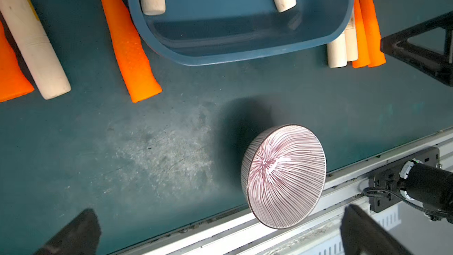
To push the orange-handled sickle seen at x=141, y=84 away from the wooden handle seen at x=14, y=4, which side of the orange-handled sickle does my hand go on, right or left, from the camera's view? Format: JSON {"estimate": "left"}
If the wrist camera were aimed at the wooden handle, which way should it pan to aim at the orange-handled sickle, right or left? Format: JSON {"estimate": "right"}
